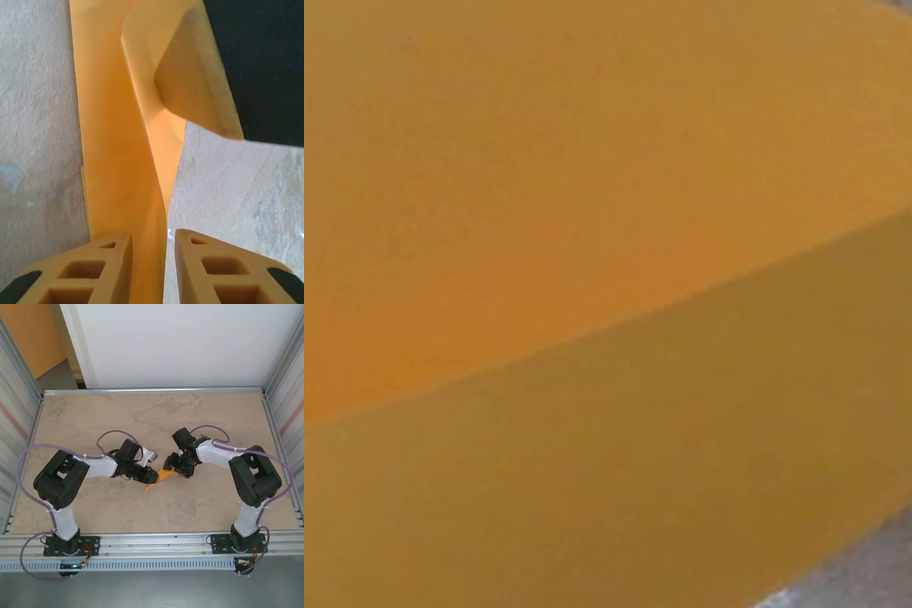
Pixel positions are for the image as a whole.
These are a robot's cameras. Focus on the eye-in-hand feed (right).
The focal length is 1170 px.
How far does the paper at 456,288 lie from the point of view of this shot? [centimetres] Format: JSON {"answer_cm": 7.7}
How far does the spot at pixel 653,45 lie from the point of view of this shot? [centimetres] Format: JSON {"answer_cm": 7.1}
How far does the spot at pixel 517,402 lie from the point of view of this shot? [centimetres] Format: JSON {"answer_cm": 7.6}
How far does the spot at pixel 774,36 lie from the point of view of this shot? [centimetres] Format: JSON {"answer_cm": 7.0}
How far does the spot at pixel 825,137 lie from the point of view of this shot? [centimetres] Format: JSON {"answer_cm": 7.0}
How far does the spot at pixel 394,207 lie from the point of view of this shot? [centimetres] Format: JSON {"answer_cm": 7.7}
